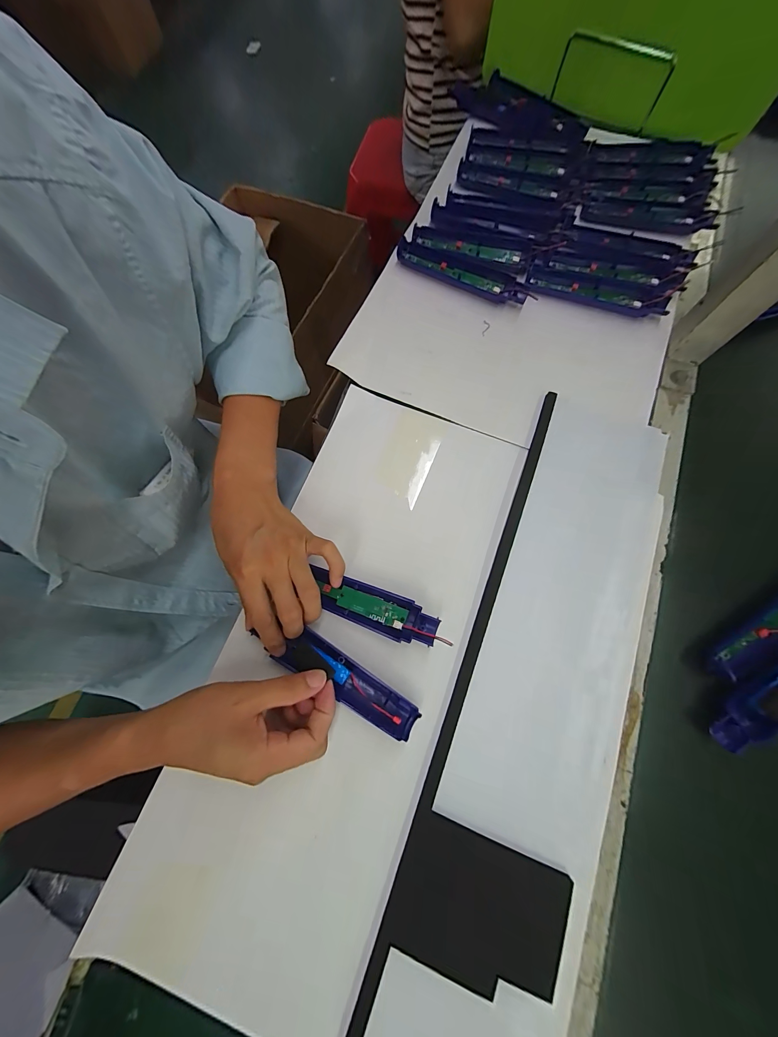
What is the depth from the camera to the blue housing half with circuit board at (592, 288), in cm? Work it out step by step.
Edges: (524, 285), (673, 297)
Actual size parallel to the image plane ≈ 18.8 cm
Apparent size = √((673 − 524)² + (297 − 285)²) = 149 px
Focal length ≈ 330 px
Depth = focal length × actual size ÷ apparent size = 330 × 18.8 ÷ 149 = 41.6 cm
